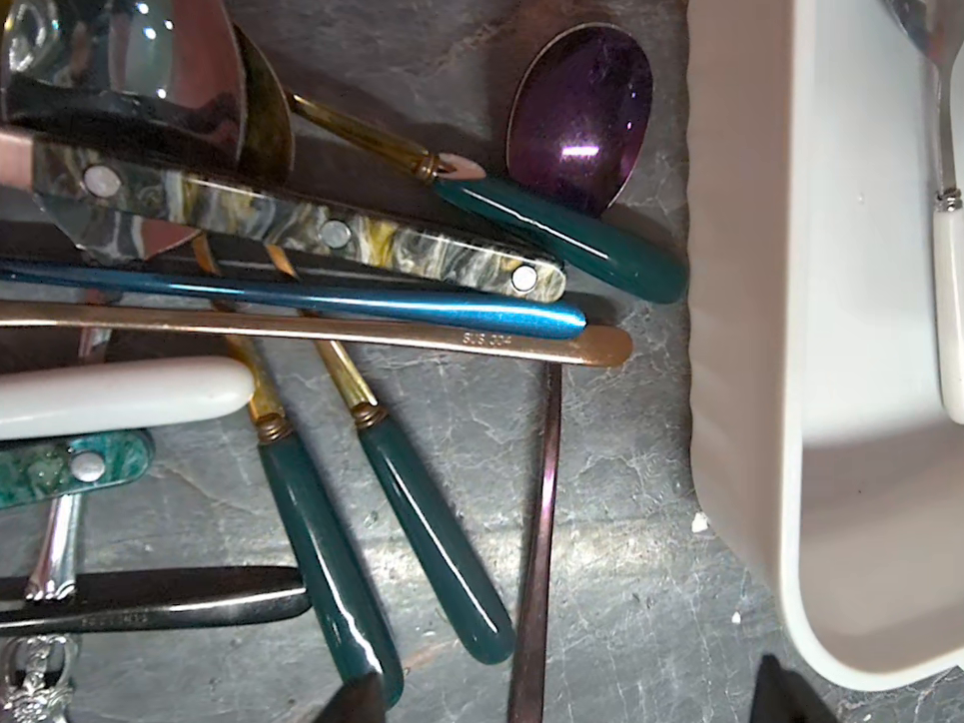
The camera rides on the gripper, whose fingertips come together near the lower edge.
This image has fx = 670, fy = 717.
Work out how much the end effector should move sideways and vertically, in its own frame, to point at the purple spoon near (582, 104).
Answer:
0.1in right and 2.3in up
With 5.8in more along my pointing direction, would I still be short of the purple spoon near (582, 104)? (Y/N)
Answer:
N
